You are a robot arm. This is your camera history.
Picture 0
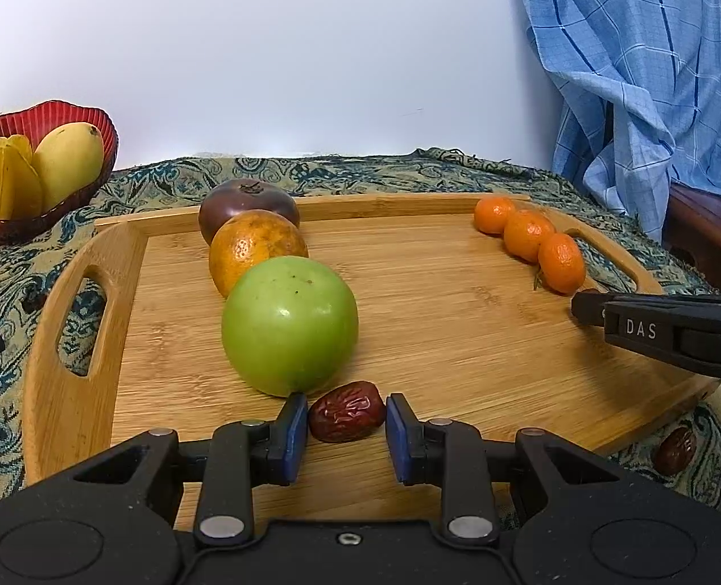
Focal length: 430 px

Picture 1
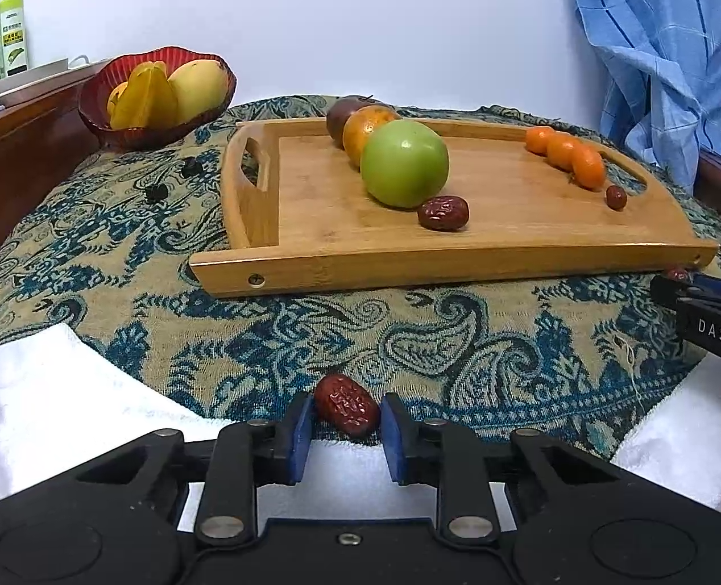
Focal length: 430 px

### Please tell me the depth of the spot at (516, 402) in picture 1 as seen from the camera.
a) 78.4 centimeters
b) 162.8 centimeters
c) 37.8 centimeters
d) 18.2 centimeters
d

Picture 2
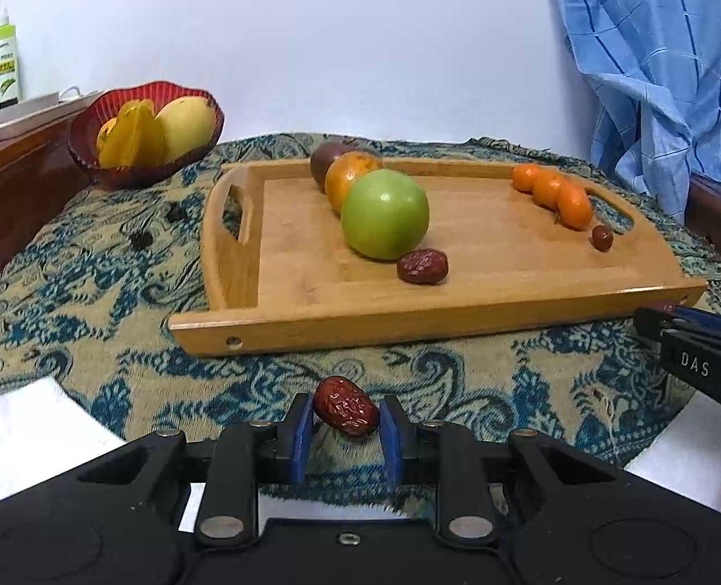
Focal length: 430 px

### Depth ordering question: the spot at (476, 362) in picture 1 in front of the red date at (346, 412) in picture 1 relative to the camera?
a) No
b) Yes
a

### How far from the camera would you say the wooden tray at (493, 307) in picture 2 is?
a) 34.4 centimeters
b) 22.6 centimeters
b

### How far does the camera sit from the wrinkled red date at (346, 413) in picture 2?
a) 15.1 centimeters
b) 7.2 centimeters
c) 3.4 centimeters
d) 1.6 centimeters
a

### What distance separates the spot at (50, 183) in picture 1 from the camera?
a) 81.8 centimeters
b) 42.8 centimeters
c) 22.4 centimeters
b

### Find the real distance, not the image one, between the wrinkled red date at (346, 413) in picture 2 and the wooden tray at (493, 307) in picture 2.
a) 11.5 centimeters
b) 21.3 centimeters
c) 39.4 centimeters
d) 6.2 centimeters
a

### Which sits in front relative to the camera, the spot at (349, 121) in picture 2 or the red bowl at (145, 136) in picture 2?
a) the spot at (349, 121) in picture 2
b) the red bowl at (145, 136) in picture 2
b

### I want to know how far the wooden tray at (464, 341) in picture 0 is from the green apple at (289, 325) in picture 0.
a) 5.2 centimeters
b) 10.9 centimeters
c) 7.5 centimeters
b

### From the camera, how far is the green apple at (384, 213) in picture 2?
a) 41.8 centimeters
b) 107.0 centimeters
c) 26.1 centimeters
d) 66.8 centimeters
c

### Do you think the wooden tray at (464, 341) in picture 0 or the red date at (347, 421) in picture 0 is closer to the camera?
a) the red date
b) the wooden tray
a

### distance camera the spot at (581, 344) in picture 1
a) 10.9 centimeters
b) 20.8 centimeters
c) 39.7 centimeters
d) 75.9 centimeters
b

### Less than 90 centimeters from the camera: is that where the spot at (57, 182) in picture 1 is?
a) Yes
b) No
a

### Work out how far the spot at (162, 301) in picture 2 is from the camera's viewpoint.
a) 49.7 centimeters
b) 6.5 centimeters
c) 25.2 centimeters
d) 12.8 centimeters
c

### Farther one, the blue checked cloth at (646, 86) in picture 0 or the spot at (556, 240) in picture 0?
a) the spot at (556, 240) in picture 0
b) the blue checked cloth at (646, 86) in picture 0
b

